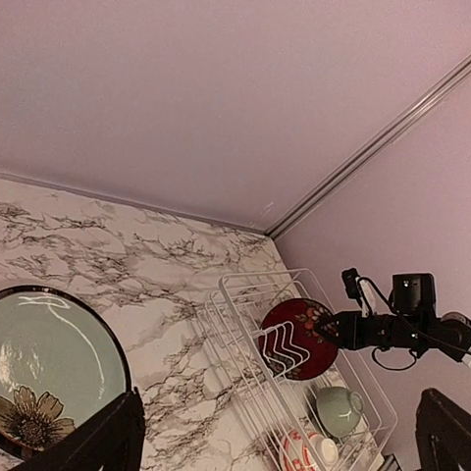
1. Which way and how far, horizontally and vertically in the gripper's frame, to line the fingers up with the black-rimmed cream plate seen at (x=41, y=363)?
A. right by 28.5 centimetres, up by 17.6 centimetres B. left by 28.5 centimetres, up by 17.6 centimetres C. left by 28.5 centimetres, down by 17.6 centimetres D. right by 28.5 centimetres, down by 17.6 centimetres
C
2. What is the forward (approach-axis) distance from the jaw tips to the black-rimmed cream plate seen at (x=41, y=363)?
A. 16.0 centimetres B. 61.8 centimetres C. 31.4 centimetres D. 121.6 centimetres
A
